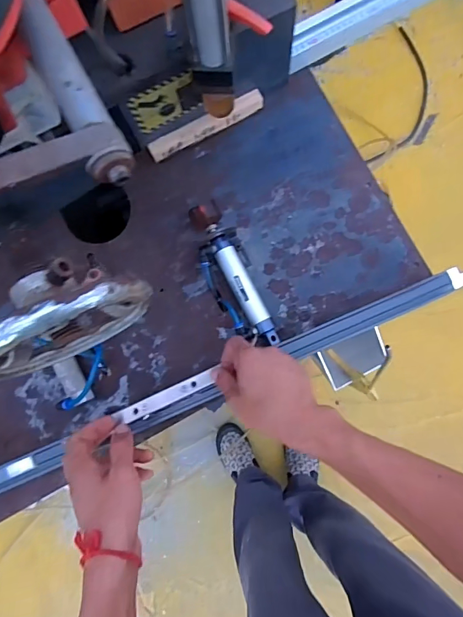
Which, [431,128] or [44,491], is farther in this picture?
[431,128]

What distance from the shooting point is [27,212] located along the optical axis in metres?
0.297

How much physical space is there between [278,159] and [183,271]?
8.70 inches

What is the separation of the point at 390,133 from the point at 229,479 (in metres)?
1.327

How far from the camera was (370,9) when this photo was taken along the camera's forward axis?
0.637 meters

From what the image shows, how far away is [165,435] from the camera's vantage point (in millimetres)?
1386

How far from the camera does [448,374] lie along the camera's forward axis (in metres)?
1.435

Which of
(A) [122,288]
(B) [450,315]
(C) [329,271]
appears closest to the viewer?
(A) [122,288]

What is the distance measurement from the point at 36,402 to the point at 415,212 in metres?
1.364

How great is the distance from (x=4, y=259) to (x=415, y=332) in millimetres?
1233

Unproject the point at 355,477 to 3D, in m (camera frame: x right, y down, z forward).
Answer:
(0.107, 0.145, 0.361)

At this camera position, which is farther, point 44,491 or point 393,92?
point 393,92

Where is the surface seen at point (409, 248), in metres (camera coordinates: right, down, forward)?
(0.264, -0.089, 0.625)

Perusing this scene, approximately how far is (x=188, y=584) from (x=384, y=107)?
1.758 m

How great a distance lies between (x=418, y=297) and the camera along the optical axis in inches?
22.64

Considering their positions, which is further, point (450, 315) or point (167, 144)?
point (450, 315)

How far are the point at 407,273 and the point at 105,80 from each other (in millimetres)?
467

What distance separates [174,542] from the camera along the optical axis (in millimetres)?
1364

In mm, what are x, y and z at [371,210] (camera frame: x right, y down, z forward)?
(209, -144, 631)

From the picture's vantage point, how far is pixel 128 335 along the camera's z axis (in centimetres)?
63.0

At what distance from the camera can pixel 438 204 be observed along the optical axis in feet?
4.854

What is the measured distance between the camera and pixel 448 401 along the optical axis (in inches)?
56.63

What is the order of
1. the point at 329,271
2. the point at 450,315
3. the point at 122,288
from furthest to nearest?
the point at 450,315
the point at 329,271
the point at 122,288
